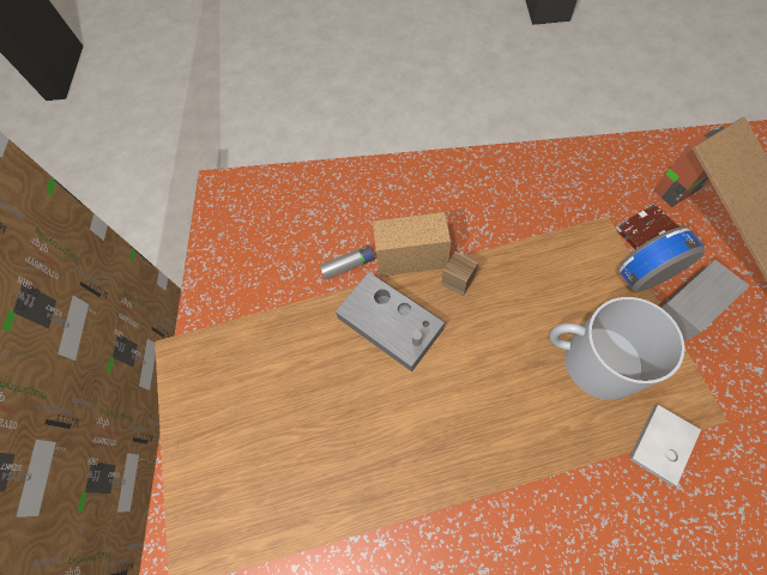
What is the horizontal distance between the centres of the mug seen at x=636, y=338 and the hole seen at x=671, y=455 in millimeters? Around 112 mm
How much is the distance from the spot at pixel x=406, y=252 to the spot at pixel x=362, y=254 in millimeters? Around 73 mm
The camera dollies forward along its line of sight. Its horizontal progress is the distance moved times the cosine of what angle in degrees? Around 65 deg
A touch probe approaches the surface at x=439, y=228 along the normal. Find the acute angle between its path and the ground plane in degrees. Around 90 deg
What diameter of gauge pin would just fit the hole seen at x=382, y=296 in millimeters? Around 20 mm
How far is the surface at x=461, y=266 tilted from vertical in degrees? Around 90 deg
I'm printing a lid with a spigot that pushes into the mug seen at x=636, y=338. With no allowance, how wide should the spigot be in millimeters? Around 84 mm
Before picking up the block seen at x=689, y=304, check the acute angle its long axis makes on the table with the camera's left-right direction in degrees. Around 38 deg
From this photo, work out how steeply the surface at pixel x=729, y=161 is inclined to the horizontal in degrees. Around 24 deg
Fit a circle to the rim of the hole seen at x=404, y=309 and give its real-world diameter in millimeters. Around 16 mm
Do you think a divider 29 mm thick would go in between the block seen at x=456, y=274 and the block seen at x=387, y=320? Yep
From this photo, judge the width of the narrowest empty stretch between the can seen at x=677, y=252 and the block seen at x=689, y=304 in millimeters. Around 11 mm
